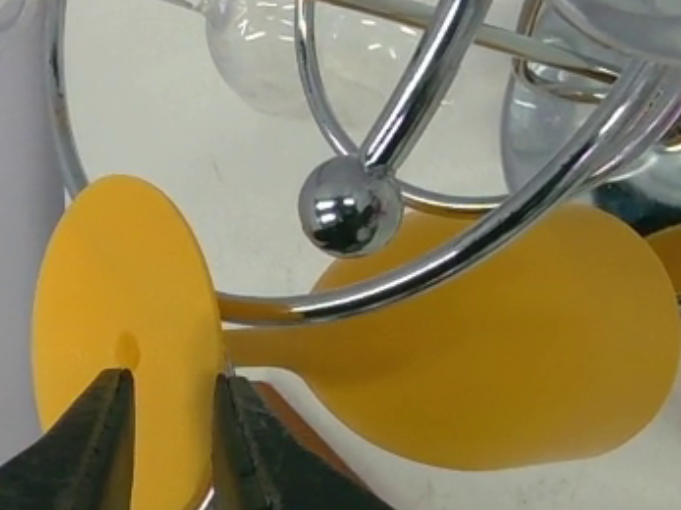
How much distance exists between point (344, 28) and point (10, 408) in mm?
474

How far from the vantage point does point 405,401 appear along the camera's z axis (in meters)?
0.211

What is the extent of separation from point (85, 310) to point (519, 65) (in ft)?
0.812

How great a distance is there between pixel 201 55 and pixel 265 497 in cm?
49.5

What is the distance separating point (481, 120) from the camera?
1.333 feet

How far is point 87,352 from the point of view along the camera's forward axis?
0.595 feet

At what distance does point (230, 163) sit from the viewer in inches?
20.82

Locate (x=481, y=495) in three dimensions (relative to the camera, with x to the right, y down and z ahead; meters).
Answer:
(0.062, 0.108, 0.396)

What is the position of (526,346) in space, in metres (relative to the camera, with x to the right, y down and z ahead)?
(0.044, 0.022, 0.219)

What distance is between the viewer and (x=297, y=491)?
0.300 feet

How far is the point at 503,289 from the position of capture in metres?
0.215

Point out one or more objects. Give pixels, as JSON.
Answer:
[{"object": "orange wine glass", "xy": [464, 354]}]

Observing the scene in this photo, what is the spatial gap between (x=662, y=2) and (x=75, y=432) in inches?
3.20

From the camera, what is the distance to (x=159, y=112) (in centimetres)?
58.2

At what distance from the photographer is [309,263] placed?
1.565 ft

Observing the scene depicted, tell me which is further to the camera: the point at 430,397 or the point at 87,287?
the point at 430,397

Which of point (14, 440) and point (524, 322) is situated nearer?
point (524, 322)

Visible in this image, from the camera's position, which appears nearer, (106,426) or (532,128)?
(106,426)
